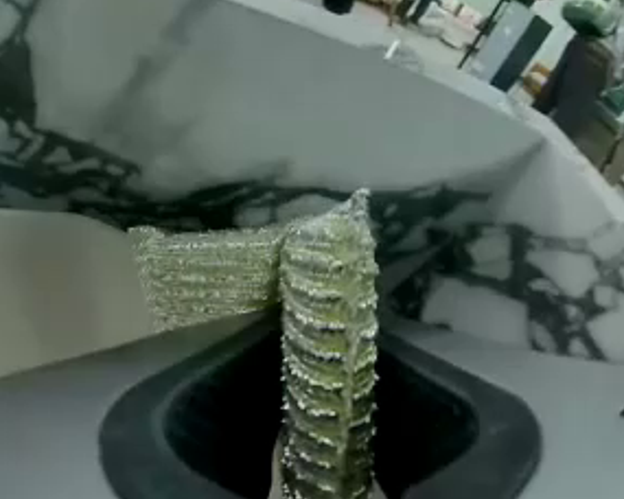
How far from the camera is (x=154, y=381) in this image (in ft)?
0.249

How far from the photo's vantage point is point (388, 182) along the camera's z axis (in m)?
0.132

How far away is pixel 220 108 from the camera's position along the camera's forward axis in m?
0.099

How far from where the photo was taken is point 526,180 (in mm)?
125

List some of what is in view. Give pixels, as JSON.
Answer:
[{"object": "silvery mesh scrubber", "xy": [322, 403]}]

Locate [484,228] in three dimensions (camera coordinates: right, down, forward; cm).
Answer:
(8.0, -0.7, 14.6)

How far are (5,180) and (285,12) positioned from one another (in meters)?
0.153

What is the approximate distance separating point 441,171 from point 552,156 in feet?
0.154

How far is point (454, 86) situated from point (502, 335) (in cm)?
10.1

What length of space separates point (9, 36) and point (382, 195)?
153 mm

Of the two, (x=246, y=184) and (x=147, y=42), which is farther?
(x=246, y=184)

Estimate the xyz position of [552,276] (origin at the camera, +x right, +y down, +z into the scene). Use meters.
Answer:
(0.088, 0.015, 0.111)

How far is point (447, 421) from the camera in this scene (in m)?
0.078

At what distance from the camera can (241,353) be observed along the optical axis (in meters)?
0.093

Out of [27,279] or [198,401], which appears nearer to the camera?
[198,401]

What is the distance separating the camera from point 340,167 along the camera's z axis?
0.406 feet

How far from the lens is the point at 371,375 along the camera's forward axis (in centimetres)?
9.7
